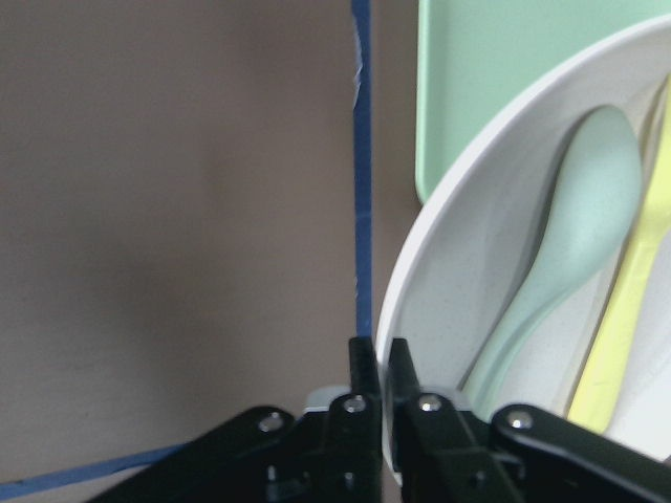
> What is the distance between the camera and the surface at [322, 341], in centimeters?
28.7 cm or so.
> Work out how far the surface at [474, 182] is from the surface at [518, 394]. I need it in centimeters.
9.3 cm or so.
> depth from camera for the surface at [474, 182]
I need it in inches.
Estimated at 5.5 in.
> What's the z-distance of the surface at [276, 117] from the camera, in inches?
Close to 9.5 in.
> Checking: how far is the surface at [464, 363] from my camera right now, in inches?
Close to 6.8 in.
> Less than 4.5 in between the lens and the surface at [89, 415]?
no
